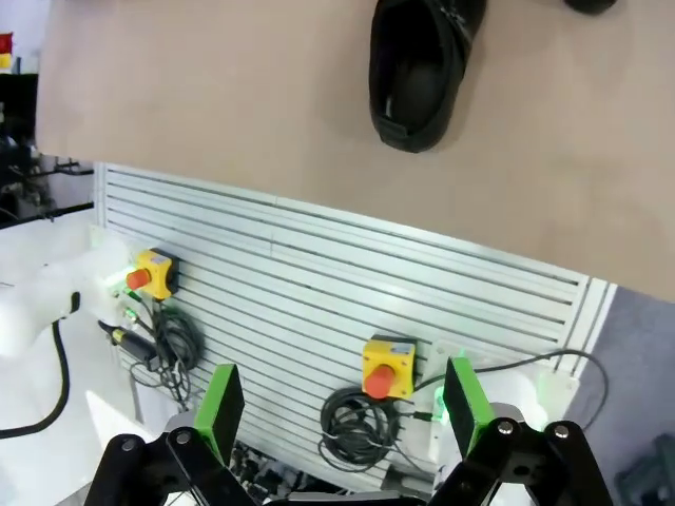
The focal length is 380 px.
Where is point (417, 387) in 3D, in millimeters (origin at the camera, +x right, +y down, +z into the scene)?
(122, 199, 572)

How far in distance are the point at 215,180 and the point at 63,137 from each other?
0.427 metres

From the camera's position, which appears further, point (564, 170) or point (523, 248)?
point (523, 248)

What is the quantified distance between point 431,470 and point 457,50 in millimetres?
654

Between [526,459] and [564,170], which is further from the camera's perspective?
[564,170]

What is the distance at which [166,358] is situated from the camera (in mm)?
776

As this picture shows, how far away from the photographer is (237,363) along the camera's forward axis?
743mm

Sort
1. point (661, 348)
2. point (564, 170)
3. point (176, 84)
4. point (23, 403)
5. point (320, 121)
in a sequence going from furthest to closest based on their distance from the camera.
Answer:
point (661, 348)
point (23, 403)
point (176, 84)
point (320, 121)
point (564, 170)

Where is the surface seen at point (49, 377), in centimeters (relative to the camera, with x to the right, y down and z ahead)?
(-96.9, 39.1, 97.5)

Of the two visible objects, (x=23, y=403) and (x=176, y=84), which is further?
(x=23, y=403)

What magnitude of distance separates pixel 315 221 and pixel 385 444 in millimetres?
402

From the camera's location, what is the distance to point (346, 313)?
2.006ft

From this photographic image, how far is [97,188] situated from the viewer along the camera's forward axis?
79.0cm

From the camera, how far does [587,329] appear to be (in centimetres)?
46.5

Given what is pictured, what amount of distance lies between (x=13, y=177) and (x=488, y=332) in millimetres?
3152

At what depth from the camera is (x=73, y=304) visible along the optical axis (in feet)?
2.088

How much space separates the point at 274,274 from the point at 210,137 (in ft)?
0.877

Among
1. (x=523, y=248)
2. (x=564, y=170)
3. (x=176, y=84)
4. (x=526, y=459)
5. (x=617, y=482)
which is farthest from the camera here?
(x=617, y=482)

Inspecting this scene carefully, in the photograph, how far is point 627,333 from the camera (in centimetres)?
106.7

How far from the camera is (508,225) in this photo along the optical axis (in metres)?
0.354

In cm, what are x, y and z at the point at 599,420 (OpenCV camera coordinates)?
(103.1, 63.1, 117.5)

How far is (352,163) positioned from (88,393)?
1.023 m

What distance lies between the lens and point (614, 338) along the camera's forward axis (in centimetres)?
109.1
